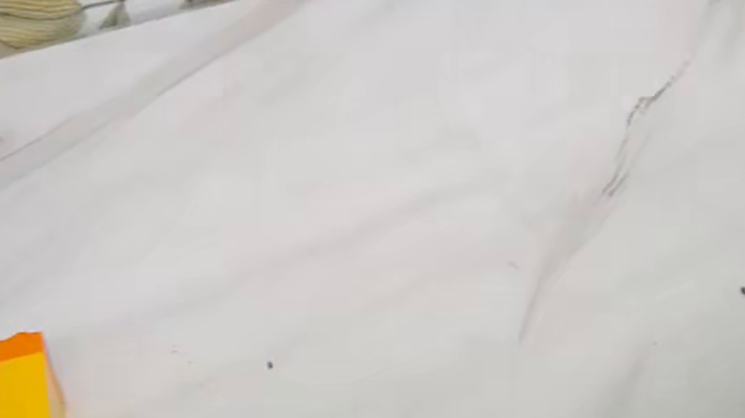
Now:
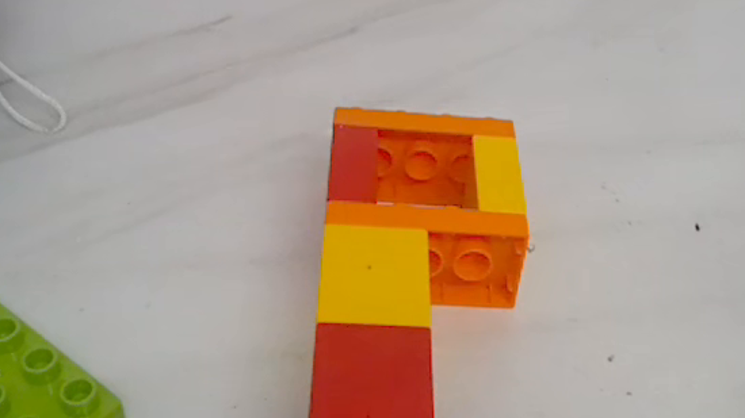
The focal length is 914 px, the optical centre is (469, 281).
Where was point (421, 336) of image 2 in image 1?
out of view
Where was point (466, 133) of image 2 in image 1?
out of view
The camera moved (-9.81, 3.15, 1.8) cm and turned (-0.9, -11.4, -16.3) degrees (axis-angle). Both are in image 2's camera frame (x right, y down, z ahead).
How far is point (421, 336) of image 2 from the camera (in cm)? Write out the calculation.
In image 1: out of view, so can't triangulate
Estimated depth: about 24.9 cm
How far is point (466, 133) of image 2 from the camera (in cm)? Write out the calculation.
In image 1: out of view, so can't triangulate
Estimated depth: about 31.8 cm
